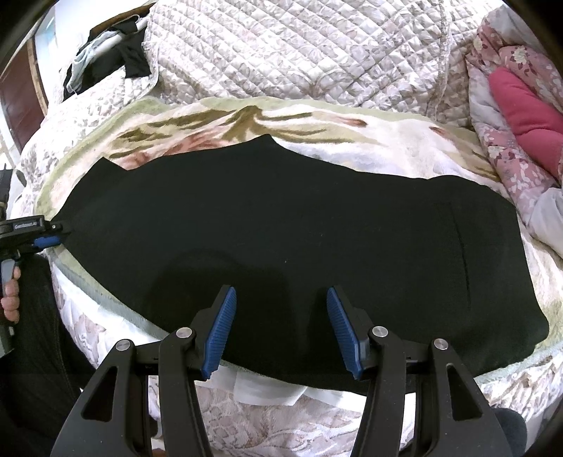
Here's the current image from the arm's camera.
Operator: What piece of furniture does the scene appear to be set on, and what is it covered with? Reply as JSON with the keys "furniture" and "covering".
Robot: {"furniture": "bed", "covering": "quilted and floral bedding"}
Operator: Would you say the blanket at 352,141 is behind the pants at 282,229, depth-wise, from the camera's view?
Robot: Yes
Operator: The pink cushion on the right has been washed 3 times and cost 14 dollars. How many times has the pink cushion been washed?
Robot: The pink cushion has been washed 3 times.
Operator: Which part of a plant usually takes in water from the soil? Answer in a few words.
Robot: The roots
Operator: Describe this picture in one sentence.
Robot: A black garment is spread out on a bed with floral and quilted covers, with dark gripper fingers with blue inner sides reaching in from the bottom and another gripper at the left.
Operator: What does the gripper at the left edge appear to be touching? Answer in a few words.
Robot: The end of a black garment
